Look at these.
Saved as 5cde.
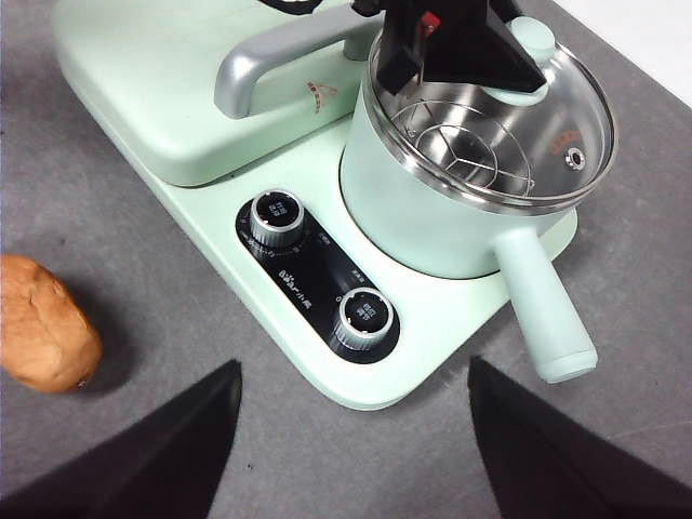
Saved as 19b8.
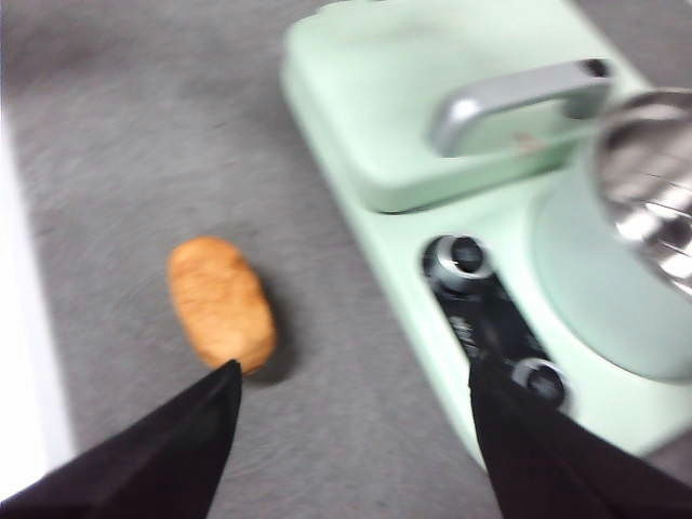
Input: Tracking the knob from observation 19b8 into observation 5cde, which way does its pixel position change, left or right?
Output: Left.
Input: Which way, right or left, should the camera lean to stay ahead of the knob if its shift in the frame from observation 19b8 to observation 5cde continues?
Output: Left.
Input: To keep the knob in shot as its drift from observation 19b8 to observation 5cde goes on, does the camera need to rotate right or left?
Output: Left.
